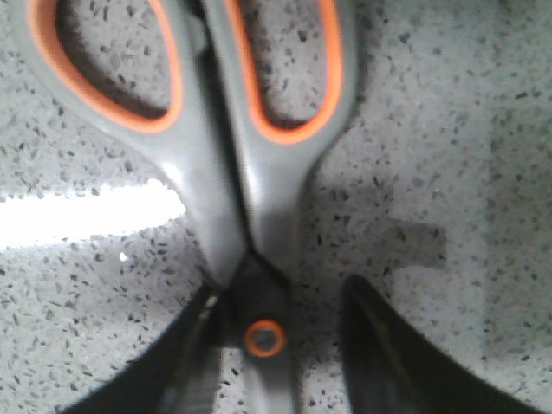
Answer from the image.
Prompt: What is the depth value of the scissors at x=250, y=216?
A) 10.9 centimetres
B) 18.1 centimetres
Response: A

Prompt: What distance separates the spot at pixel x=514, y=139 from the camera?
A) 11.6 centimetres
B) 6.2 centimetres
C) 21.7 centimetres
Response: A

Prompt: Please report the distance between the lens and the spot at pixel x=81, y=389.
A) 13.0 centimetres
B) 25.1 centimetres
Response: A

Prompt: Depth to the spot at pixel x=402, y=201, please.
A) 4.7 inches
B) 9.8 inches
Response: A

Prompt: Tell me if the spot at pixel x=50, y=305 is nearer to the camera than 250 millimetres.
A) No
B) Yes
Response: B

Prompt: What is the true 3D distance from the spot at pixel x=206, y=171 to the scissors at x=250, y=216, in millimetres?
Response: 16 millimetres.

